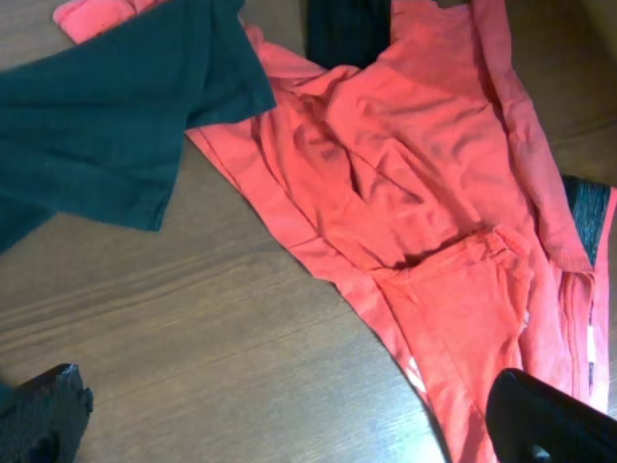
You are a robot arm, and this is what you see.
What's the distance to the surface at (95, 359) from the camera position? 14.7 in
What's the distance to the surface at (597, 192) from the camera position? 18.0 in
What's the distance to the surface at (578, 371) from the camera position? 16.0 in
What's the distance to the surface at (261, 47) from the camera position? 17.5 in
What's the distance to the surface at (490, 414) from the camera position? 3.8 in
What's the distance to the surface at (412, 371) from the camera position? 15.7 in
